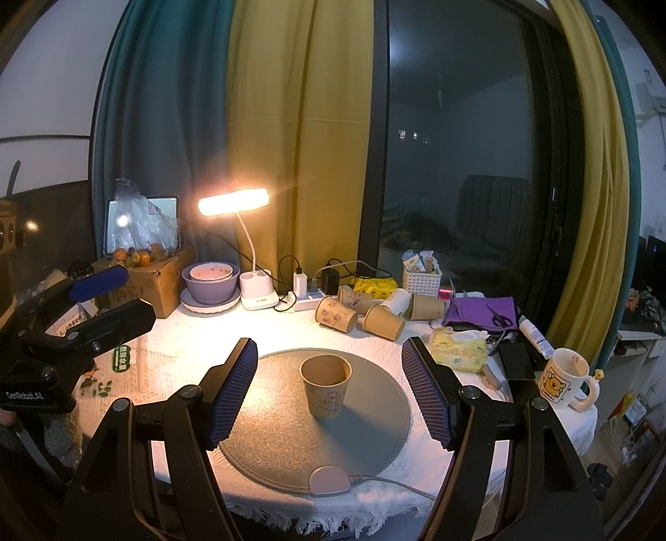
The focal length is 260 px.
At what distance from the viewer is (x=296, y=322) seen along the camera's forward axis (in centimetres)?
61.9

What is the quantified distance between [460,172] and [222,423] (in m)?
0.938

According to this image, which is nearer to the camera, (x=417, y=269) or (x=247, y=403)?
(x=247, y=403)

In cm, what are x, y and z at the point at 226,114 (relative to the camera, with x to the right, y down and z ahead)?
(-26.0, -39.8, 52.0)

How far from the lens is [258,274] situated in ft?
2.308

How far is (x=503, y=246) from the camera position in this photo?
92.0 cm

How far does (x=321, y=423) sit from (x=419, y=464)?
157 millimetres

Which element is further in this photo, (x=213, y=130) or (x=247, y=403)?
(x=213, y=130)

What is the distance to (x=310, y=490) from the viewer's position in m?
0.222

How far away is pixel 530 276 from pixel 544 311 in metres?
0.175

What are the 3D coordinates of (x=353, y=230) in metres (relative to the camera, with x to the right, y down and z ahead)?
(0.065, -0.116, 0.696)

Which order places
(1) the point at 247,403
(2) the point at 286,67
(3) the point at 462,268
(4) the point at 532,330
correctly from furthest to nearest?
1. (3) the point at 462,268
2. (2) the point at 286,67
3. (4) the point at 532,330
4. (1) the point at 247,403

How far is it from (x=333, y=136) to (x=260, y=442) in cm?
64.5

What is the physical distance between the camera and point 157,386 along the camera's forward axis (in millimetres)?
347

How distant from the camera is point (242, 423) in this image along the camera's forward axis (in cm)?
31.8

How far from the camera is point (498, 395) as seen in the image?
0.357 meters

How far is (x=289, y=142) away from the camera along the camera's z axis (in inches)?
23.46
